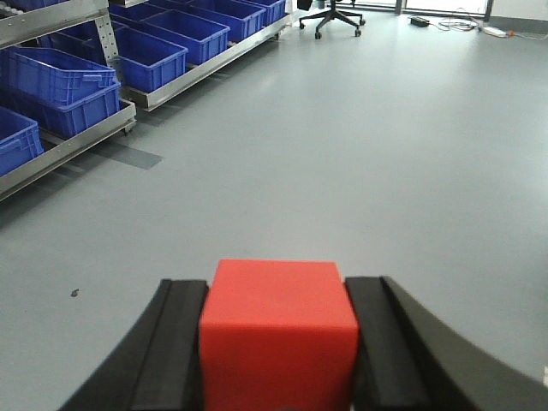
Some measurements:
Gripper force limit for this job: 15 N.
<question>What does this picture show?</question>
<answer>A gripper holds a red block in a room with a grey floor and shelves of blue bins.</answer>
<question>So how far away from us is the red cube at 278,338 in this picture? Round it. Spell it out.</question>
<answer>nine centimetres</answer>
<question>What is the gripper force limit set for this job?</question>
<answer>15 N</answer>
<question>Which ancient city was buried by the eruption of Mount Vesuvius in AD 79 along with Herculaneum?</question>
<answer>Pompeii</answer>
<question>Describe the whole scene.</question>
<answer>A red block is held between two dark gripper fingers at the bottom of the view, above a smooth grey floor. Metal shelving with blue plastic bins runs along the left side. The base of a wheeled chair and some cables are on the floor in the background.</answer>
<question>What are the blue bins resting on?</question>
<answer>Metal shelves</answer>
